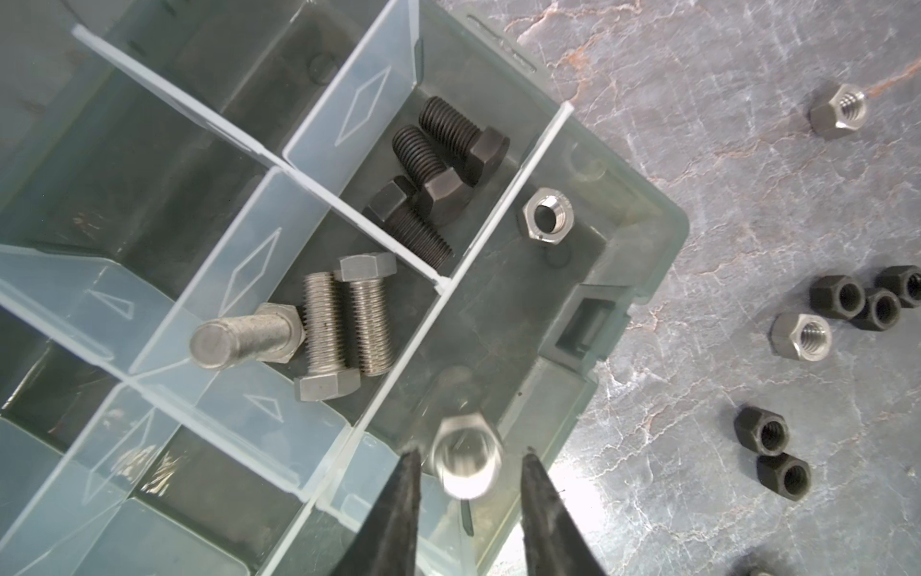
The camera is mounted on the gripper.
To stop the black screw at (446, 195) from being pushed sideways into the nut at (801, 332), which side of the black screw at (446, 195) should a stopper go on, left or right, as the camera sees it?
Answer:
Right.
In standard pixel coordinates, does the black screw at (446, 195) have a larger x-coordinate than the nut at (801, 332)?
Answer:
No.
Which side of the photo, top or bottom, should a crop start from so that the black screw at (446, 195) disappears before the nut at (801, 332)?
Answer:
Top.
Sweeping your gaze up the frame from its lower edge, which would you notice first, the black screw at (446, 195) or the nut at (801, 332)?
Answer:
The nut.
